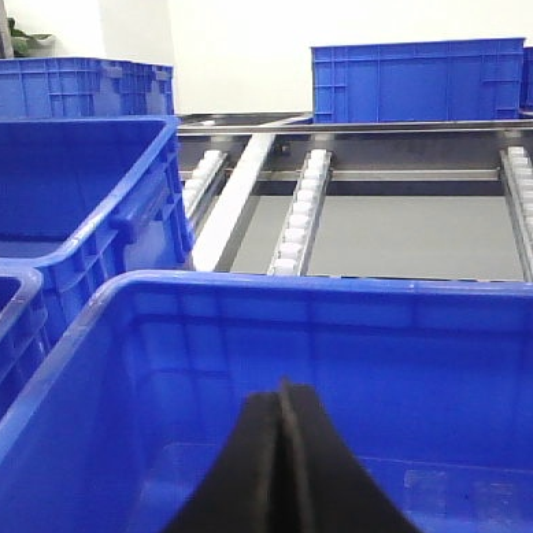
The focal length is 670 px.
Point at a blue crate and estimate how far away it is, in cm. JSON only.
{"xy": [445, 80], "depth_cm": 130.1}
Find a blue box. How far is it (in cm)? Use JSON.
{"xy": [74, 199], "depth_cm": 81.6}
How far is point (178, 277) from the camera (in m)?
0.46
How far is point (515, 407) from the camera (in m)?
0.46
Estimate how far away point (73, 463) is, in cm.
40.4
